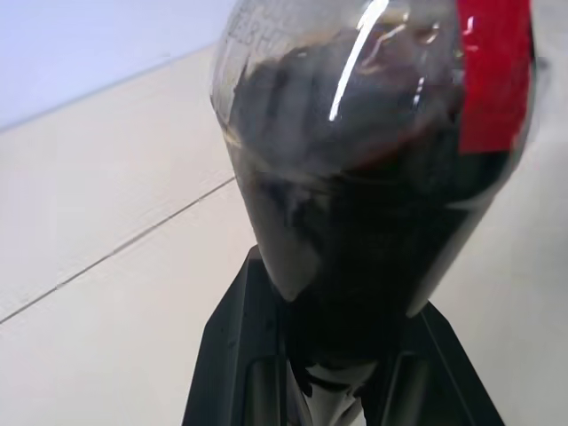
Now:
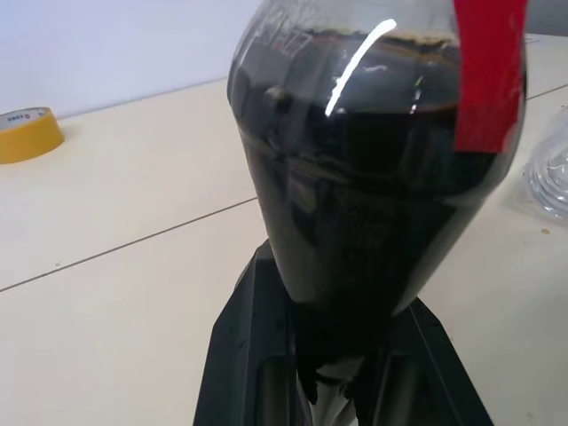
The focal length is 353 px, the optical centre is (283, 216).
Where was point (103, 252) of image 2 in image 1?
[87, 268]
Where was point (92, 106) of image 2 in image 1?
[20, 121]
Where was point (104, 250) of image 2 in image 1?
[88, 266]
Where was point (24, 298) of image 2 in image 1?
[20, 330]
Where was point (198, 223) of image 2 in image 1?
[175, 220]
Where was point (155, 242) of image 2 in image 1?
[138, 247]
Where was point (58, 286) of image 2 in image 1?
[52, 311]
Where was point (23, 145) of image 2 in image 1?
out of view
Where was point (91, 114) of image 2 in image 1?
[21, 130]
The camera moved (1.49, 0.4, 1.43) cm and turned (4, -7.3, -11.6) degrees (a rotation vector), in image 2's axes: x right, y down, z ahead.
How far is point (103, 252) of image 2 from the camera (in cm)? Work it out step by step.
In image 1: (87, 268)
Lens distortion: small
Without the rotation = (87, 268) rotated by (-4, 7.3, 11.6) degrees = (132, 255)
Shift in x = 132 - 103 = 29 px
Pixels from centre = 132 - 283 = -151 px
Depth = (focal length * move right - pixels from centre * move ahead) / shift = (353 * 1.49 - (-151) * 1.43) / 29 = (525.97 - (-215.93)) / 29 = 741.9 / 29 = 25.6 cm
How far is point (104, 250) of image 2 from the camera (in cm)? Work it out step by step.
In image 1: (88, 266)
Lens distortion: small
Without the rotation = (88, 266) rotated by (-4, 7.3, 11.6) degrees = (134, 254)
Shift in x = 134 - 104 = 30 px
Pixels from centre = 134 - 283 = -149 px
Depth = (focal length * move right - pixels from centre * move ahead) / shift = (353 * 1.49 - (-149) * 1.43) / 30 = (525.97 - (-213.07)) / 30 = 739.04 / 30 = 24.6 cm
